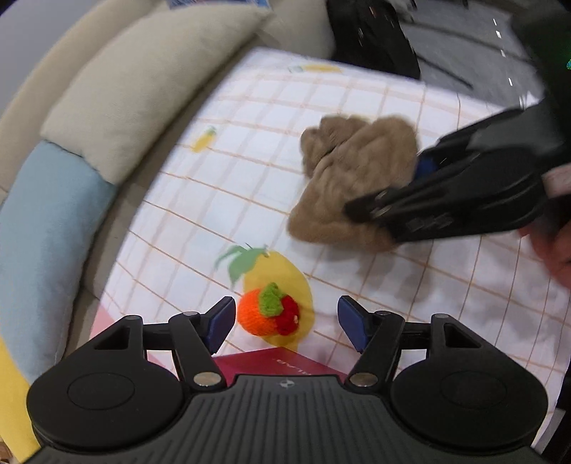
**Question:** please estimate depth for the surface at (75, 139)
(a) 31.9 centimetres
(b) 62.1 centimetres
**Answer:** (a) 31.9 centimetres

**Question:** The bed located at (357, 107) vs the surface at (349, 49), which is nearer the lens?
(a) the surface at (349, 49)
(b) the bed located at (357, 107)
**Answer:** (b) the bed located at (357, 107)

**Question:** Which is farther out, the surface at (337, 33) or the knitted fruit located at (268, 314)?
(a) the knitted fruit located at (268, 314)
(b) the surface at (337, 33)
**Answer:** (b) the surface at (337, 33)

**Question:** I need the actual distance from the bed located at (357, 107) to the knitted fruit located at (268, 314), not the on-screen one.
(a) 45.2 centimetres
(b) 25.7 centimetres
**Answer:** (b) 25.7 centimetres

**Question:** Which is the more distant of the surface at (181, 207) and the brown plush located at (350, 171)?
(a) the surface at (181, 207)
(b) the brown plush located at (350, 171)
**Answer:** (a) the surface at (181, 207)

